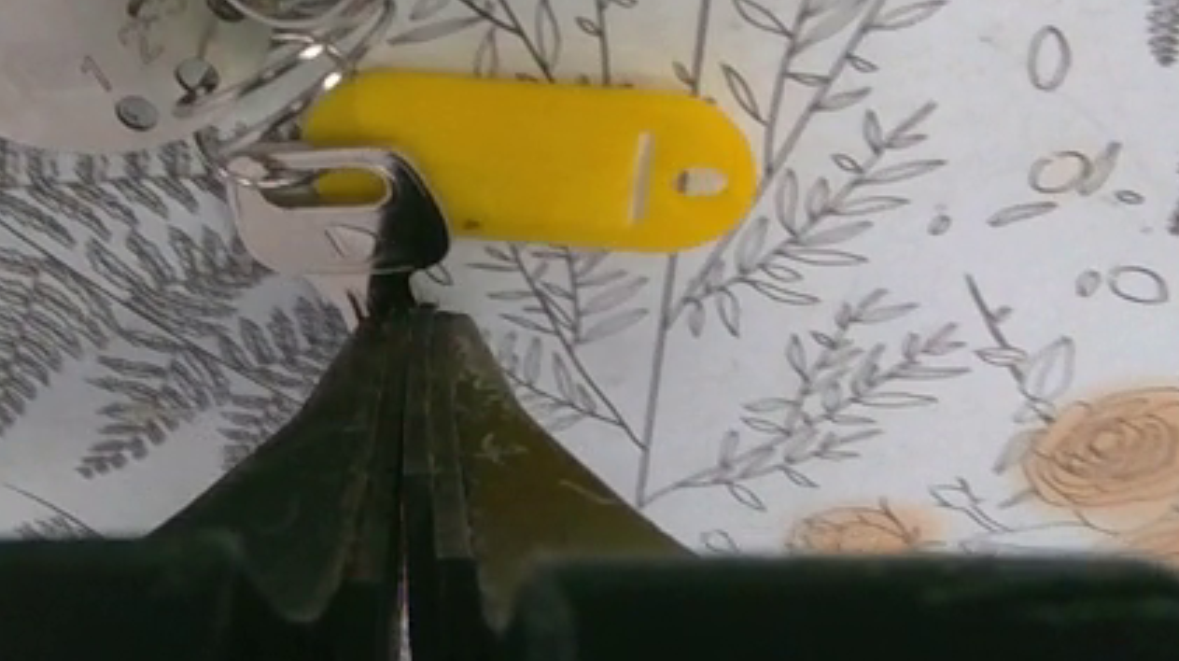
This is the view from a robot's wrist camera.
Can u tell how long the yellow tag is
Answer in inches. Number only.
Answer: 1.8
Checking: how far is the yellow tag from my camera right now (inches)? Number only.
Answer: 5.1
